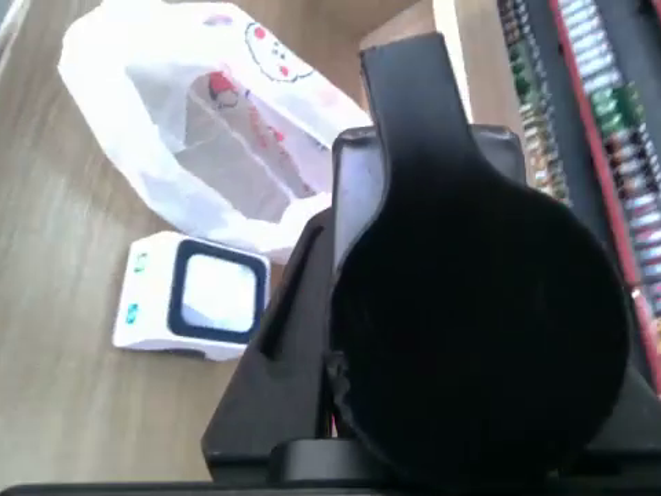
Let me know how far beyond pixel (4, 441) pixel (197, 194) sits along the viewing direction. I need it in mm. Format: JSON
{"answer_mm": 124}
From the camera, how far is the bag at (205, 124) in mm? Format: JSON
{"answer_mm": 518}
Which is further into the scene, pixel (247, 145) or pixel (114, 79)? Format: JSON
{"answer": "pixel (247, 145)"}
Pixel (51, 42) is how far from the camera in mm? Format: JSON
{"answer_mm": 399}
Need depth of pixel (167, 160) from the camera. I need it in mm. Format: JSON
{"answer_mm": 400}
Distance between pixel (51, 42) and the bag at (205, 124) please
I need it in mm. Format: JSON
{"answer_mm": 157}
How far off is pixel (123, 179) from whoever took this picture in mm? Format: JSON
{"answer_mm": 421}
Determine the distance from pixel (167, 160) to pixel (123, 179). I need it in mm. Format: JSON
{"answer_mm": 52}
